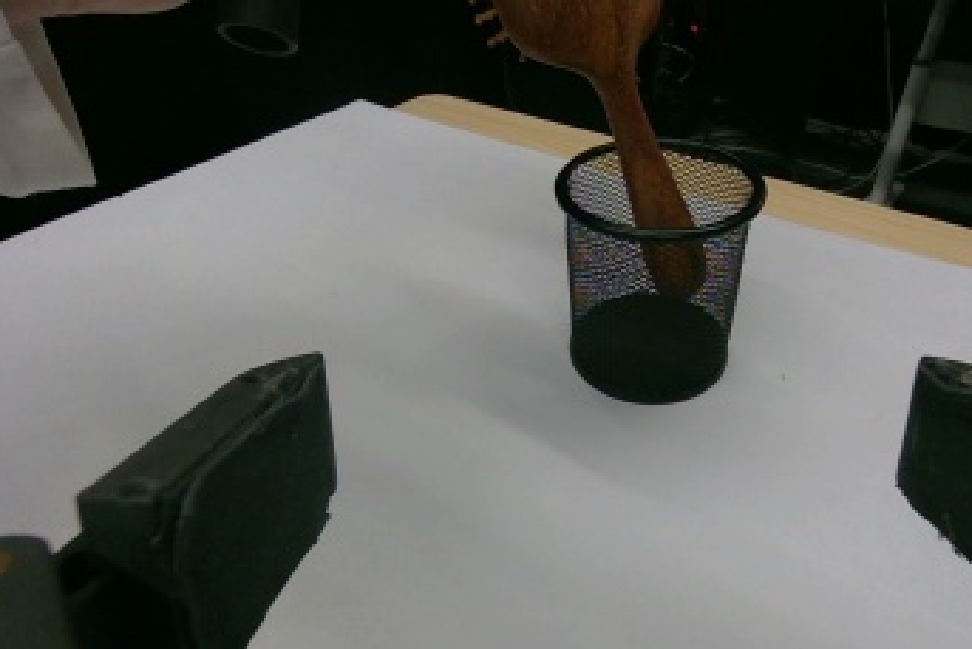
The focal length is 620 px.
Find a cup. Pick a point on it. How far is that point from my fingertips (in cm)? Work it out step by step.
Where the fingertips would meet: pixel (608, 375), depth ≈ 11.2 cm
Cup: pixel (650, 333), depth ≈ 27.4 cm
Ahead = object depth − fingertip depth = 27.4 − 11.2 = 16.2 cm
Right of the fingertips ≈ 3.1 cm
Down from the fingertips ≈ -0.9 cm
Total distance = √(ahead² + right² + down²) = √(16.2² + 3.1² + (-0.9)²) = 16.5 cm
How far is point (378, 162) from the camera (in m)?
0.520
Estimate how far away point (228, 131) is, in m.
0.917
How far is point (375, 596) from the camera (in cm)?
23.2
